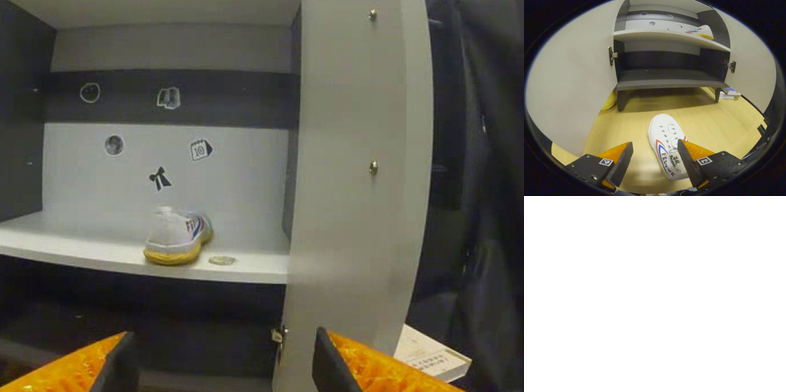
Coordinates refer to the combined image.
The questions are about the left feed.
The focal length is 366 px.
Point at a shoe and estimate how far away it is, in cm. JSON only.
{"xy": [175, 236], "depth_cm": 42.6}
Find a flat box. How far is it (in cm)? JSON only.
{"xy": [433, 358], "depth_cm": 55.1}
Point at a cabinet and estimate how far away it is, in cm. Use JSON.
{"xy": [166, 106], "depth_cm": 67.4}
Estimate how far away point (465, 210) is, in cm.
92.1
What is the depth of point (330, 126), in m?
0.285
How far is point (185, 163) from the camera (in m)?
0.685
